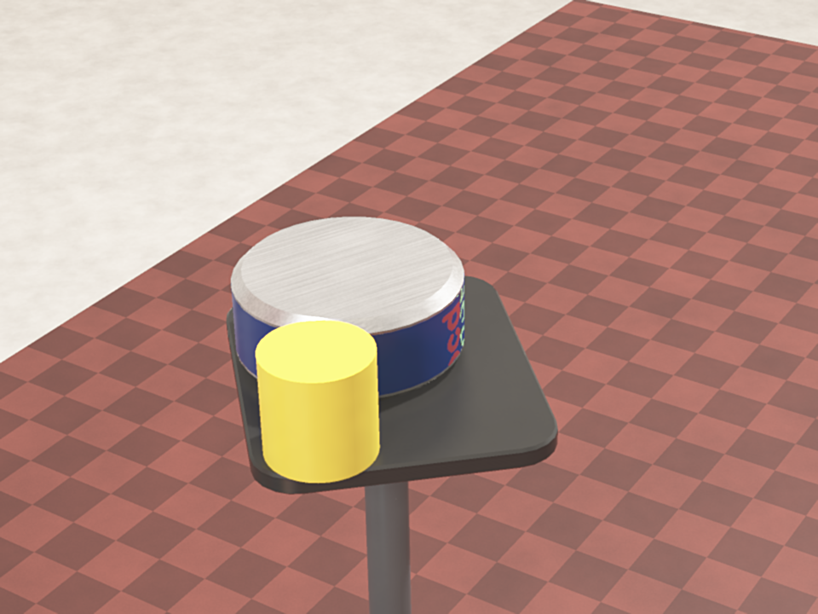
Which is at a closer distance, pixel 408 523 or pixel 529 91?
pixel 408 523

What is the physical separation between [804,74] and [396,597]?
0.854m

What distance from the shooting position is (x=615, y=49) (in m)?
1.458

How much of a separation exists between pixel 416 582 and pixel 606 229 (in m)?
0.395

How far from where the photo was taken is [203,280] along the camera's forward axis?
3.677 feet

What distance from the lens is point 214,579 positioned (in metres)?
0.856

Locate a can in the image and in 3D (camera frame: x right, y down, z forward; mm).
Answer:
(357, 290), at (-18, -6, 608)

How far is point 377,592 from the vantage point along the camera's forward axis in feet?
2.212

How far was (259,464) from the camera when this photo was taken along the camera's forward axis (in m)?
0.577

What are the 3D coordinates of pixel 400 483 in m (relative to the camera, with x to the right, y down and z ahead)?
(-0.003, 0.067, 0.648)

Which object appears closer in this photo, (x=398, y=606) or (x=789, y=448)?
(x=398, y=606)

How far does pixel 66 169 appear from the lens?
10.060 ft

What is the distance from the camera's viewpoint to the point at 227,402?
3.264 feet

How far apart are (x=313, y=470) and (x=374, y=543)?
106 mm

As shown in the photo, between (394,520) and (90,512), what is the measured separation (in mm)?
300

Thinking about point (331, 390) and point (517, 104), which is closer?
point (331, 390)

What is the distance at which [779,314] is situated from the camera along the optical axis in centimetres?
107.1

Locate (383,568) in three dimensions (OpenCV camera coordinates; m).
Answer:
(-0.010, 0.101, 0.667)
